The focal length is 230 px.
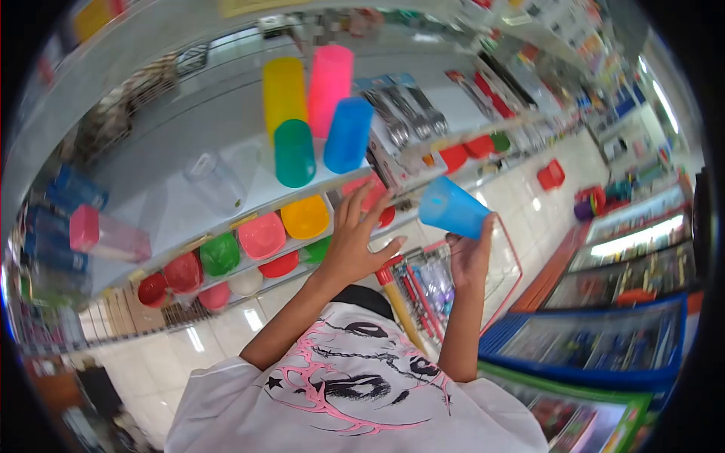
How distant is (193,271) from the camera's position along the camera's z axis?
67.8 cm

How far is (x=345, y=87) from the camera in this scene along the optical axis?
342 millimetres

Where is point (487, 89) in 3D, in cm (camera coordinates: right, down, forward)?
(43.7, -45.3, 57.9)

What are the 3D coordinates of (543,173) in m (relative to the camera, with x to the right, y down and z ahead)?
(2.047, -0.580, 1.873)

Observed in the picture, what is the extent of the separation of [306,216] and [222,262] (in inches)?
14.36

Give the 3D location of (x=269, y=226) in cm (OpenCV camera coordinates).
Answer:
(-28.4, -0.1, 73.9)

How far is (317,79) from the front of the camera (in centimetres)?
32.7

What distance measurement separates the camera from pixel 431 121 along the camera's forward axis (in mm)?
486

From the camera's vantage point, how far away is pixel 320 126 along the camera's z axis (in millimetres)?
412

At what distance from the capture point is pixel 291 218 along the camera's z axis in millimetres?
803

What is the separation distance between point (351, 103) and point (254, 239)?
1.900 ft

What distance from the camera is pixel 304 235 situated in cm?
80.4

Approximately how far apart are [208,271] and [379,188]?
711mm

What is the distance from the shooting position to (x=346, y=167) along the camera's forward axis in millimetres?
410

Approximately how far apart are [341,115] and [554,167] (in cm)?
289.9

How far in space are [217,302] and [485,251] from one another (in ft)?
4.39

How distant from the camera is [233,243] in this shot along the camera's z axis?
743 millimetres

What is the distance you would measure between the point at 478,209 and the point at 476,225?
0.03m
